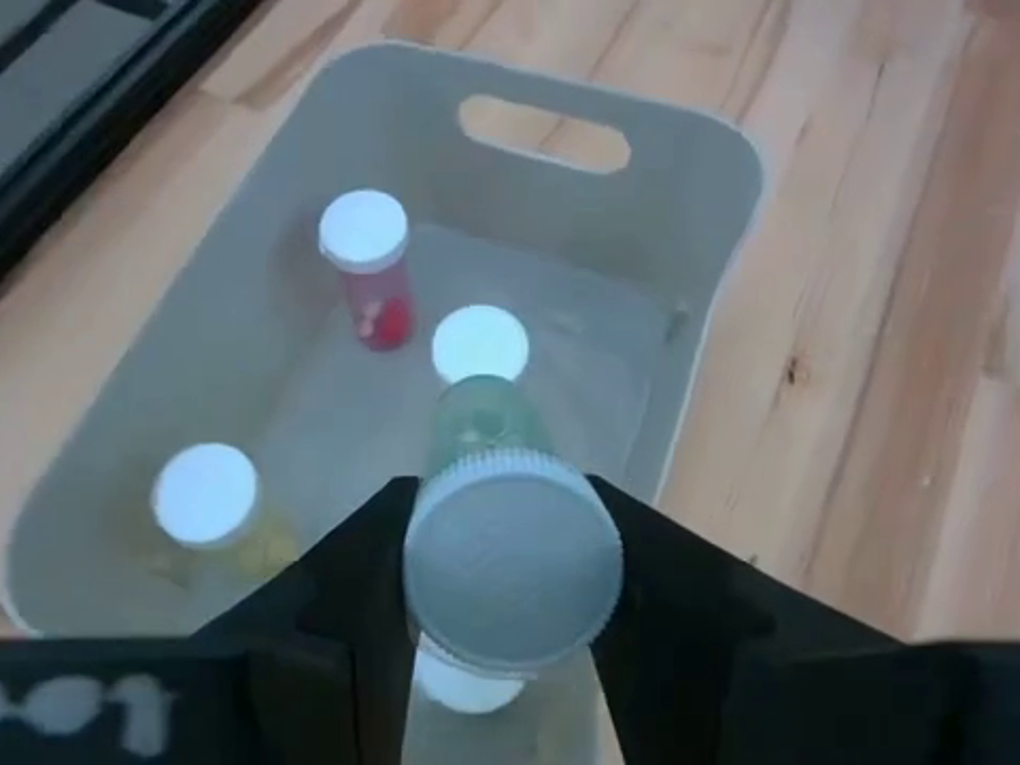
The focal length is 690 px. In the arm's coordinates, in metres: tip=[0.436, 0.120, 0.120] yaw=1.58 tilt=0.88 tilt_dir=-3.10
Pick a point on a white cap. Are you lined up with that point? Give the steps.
White cap: pixel (479, 347)
Spot straight below the gripper: (504, 510)
Offset right in the picture ≈ -0.002 m
Offset up in the picture ≈ 0.066 m
Picture right, in the arm's axes = (cos(yaw), sin(yaw)) = (cos(1.58), sin(1.58)) = (-0.009, 1.000)
Picture up, in the arm's axes = (-sin(yaw), cos(yaw)) = (-1.000, -0.009)
Move = offset right × picture right + offset up × picture up = -0.002 × (-0.009, 1.000) + 0.066 × (-1.000, -0.009) = (-0.066, -0.003) m
Target = tip + move = (0.436, 0.120) + (-0.066, -0.003) = (0.370, 0.117) m
Length of the move = √((-0.066)² + (-0.003)²) = 0.066 m
Lined up (within 0.02 m)? 0.066 ≥ 0.02, so no
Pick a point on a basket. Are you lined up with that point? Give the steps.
Basket: pixel (160, 364)
Spot straight below the gripper: (504, 510)
Offset right in the picture ≈ -0.089 m
Offset up in the picture ≈ 0.062 m
Picture right, in the arm's axes = (cos(yaw), sin(yaw)) = (cos(1.58), sin(1.58)) = (-0.009, 1.000)
Picture up, in the arm's axes = (-sin(yaw), cos(yaw)) = (-1.000, -0.009)
Move = offset right × picture right + offset up × picture up = -0.089 × (-0.009, 1.000) + 0.062 × (-1.000, -0.009) = (-0.061, -0.090) m
Target = tip + move = (0.436, 0.120) + (-0.061, -0.090) = (0.375, 0.030) m
Length of the move = √((-0.061)² + (-0.090)²) = 0.109 m
Lined up (within 0.02 m)? 0.109 ≥ 0.02, so no
